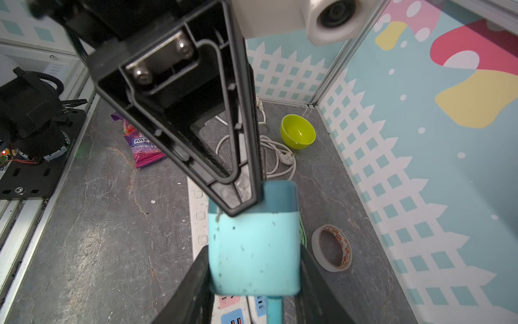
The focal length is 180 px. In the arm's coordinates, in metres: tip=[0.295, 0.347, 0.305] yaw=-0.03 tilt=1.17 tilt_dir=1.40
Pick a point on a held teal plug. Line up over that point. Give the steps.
Held teal plug: pixel (254, 246)
Where the gripper would land: (256, 260)
Offset right in the picture ~ -0.007 m
Offset up in the picture ~ 0.002 m
Picture right, in the arm's axes = (cos(yaw), sin(yaw)) = (cos(-0.03), sin(-0.03)) = (1.000, -0.030)
Picture up, in the arm's axes = (-sin(yaw), cos(yaw)) = (0.030, 1.000)
Move = offset right * picture right + offset up * picture up = -0.007 * (1.000, -0.030) + 0.002 * (0.030, 1.000) = (-0.007, 0.002) m
New position = tip + move = (0.295, 0.347) + (-0.007, 0.002) = (0.288, 0.349) m
Length of the move = sqrt((-0.007)**2 + 0.002**2) = 0.007 m
Lined up before moving (within 0.02 m)? 0.007 < 0.02, so yes
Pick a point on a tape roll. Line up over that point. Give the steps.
Tape roll: pixel (332, 249)
Where the gripper would land: (256, 260)
Offset right in the picture ~ 0.288 m
Offset up in the picture ~ 0.094 m
Picture right, in the arm's axes = (cos(yaw), sin(yaw)) = (cos(-0.03), sin(-0.03)) = (1.000, -0.030)
Picture up, in the arm's axes = (-sin(yaw), cos(yaw)) = (0.030, 1.000)
Move = offset right * picture right + offset up * picture up = 0.288 * (1.000, -0.030) + 0.094 * (0.030, 1.000) = (0.291, 0.085) m
New position = tip + move = (0.295, 0.347) + (0.291, 0.085) = (0.586, 0.432) m
Length of the move = sqrt(0.291**2 + 0.085**2) = 0.303 m
Lined up before moving (within 0.02 m)? 0.303 >= 0.02, so no
